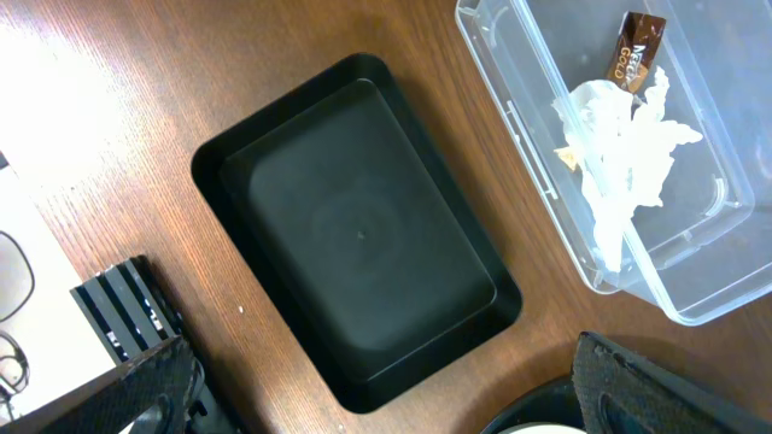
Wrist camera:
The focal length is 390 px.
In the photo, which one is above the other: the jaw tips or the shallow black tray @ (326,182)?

the shallow black tray @ (326,182)

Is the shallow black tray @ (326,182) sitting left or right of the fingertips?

left

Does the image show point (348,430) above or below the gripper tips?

below

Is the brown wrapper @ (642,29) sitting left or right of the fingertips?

right

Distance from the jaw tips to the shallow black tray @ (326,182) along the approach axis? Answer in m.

0.269 metres

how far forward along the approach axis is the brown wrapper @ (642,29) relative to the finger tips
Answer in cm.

32.4 centimetres

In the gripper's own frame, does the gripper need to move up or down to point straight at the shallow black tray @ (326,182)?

down

